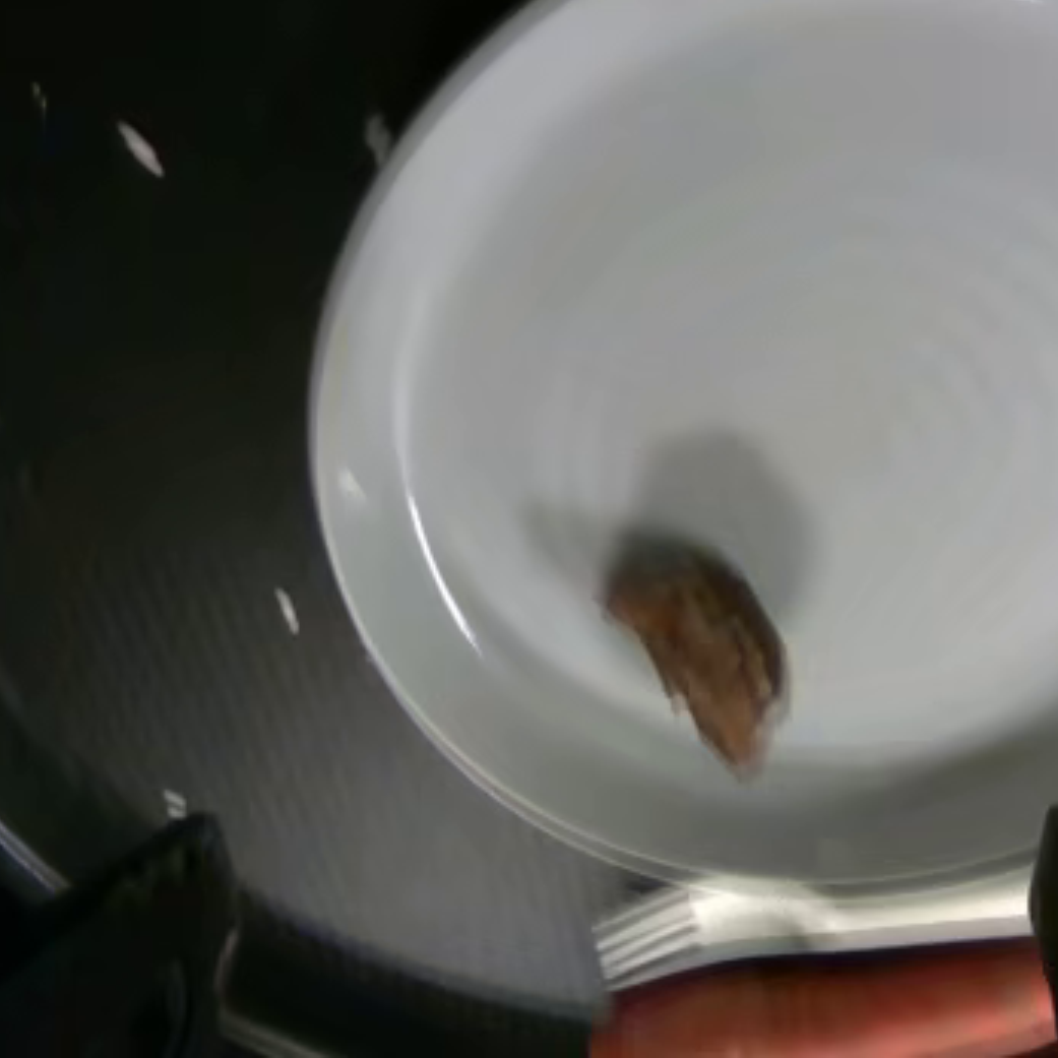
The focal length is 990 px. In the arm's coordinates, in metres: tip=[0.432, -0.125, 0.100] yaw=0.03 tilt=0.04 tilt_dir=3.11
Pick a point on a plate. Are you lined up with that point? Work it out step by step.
Plate: at (894, 269)
Where the gripper would land: (661, 449)
Error right in the picture ≈ 0.040 m
Error up in the picture ≈ 0.035 m
Picture right, in the arm's axes = (cos(yaw), sin(yaw)) = (cos(0.03), sin(0.03)) = (1.000, 0.030)
Picture up, in the arm's axes = (-sin(yaw), cos(yaw)) = (-0.030, 1.000)
Move = error right · picture right + error up · picture up = 0.040 · (1.000, 0.030) + 0.035 · (-0.030, 1.000) = (0.039, 0.036) m
Goal = tip + move = (0.432, -0.125) + (0.039, 0.036) = (0.471, -0.089) m
Length of the move = √(0.039² + 0.036²) = 0.053 m
Lined up (within 0.02 m)? 0.053 ≥ 0.02, so no
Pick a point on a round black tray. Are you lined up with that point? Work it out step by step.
Round black tray: at (47, 565)
Where the gripper would land: (661, 449)
Error right in the picture ≈ -0.127 m
Error up in the picture ≈ -0.027 m
Picture right, in the arm's axes = (cos(yaw), sin(yaw)) = (cos(0.03), sin(0.03)) = (1.000, 0.030)
Picture up, in the arm's axes = (-sin(yaw), cos(yaw)) = (-0.030, 1.000)
Move = error right · picture right + error up · picture up = -0.127 · (1.000, 0.030) + (-0.027) · (-0.030, 1.000) = (-0.126, -0.031) m
Goal = tip + move = (0.432, -0.125) + (-0.126, -0.031) = (0.306, -0.156) m
Length of the move = √((-0.126)² + (-0.031)²) = 0.130 m
Lined up (within 0.02 m)? 0.130 ≥ 0.02, so no
